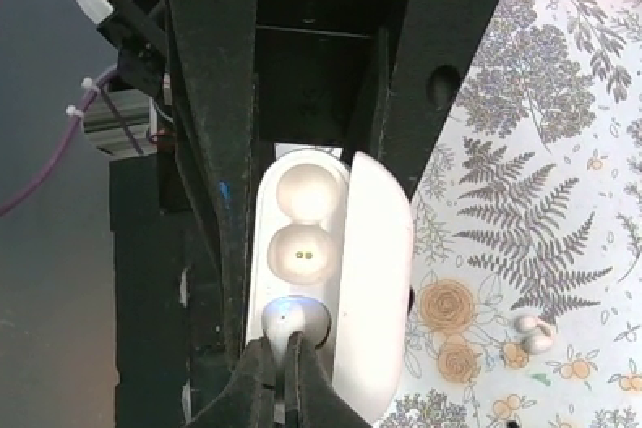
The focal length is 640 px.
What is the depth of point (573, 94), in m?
0.496
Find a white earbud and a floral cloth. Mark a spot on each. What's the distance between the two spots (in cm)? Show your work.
White earbud: pixel (539, 341), depth ≈ 43.2 cm
Floral cloth: pixel (615, 190), depth ≈ 46.7 cm
Gap across the image ≈ 12.8 cm
Depth gap = 46.7 - 43.2 = 3.5 cm
Distance = √(gap across the image² + depth gap²) = √(12.8² + 3.5²) = 13.3 cm
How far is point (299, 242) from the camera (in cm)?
15.3
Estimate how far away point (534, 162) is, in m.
0.483
